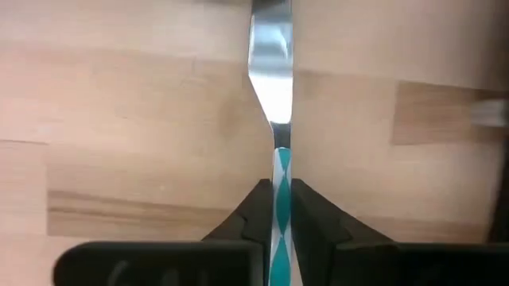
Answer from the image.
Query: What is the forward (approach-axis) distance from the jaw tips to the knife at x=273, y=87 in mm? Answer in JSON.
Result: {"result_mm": 22}
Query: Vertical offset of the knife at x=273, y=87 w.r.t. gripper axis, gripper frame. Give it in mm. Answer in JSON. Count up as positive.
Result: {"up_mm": 39}
